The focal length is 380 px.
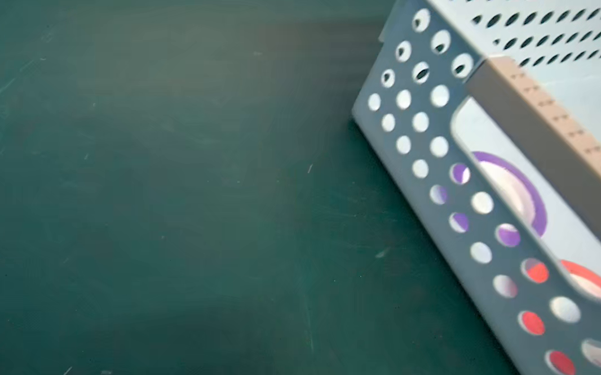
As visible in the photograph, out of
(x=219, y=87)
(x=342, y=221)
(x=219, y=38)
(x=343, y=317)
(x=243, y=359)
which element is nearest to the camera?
(x=243, y=359)

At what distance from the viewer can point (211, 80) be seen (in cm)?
21.8

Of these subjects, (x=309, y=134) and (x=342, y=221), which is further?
(x=309, y=134)

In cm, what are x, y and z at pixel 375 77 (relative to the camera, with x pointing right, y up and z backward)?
(3.7, 5.3, -20.7)

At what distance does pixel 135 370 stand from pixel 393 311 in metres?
0.11

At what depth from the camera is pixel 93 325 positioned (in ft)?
0.43

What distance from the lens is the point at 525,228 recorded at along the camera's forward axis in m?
0.16

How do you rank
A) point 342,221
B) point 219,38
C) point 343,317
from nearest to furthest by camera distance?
point 343,317 < point 342,221 < point 219,38

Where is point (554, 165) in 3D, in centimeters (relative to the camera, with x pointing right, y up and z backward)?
(7.7, 0.7, -13.9)

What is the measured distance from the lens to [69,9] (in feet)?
0.69

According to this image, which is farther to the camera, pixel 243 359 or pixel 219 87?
pixel 219 87

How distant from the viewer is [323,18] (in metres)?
0.29

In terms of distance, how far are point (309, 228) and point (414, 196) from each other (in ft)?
0.19

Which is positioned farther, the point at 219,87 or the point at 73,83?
the point at 219,87

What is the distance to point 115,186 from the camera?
16.3cm

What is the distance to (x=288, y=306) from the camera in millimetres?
164

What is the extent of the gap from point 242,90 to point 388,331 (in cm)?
13.9

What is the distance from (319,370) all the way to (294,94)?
0.14m

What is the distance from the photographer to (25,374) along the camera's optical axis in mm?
116

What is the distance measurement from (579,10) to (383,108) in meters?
0.16

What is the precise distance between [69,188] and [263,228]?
91 mm

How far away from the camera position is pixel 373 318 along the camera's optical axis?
0.17 m

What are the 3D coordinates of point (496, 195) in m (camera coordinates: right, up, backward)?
(0.073, -0.002, -0.168)
